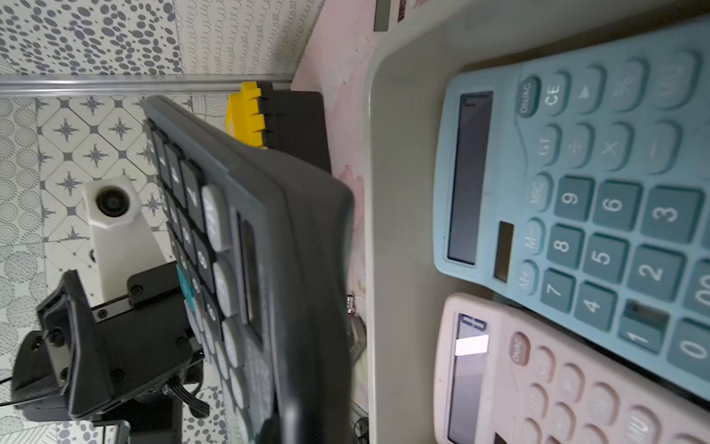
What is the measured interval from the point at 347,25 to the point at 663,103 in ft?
1.620

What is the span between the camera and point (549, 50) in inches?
7.49

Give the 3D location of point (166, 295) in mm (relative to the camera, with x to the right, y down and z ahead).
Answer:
(-133, 48, 214)

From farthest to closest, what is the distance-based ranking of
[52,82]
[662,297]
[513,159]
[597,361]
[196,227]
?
[52,82]
[513,159]
[597,361]
[662,297]
[196,227]

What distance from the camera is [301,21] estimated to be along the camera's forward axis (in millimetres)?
710

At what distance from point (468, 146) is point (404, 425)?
0.639 feet

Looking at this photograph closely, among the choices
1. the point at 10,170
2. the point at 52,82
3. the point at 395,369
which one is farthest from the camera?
the point at 52,82

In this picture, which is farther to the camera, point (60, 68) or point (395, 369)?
point (60, 68)

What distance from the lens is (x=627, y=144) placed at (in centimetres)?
15.3

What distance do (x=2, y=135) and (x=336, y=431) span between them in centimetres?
95.8

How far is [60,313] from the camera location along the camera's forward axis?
15.9 cm

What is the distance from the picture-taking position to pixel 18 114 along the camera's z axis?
2.074ft

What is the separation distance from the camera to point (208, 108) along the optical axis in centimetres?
81.1

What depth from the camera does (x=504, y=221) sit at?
207 mm

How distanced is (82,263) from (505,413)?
2.650 ft

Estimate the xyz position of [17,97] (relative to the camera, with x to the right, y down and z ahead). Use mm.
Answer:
(-739, -256, 635)

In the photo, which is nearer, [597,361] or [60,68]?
[597,361]

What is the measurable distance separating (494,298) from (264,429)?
0.193 metres

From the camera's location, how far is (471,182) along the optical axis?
0.725ft

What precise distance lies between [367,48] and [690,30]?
1.368 feet

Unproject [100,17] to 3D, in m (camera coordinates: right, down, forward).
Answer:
(-0.463, -0.347, 0.560)

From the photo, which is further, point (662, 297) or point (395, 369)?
point (395, 369)

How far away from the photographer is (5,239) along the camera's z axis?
0.587 m
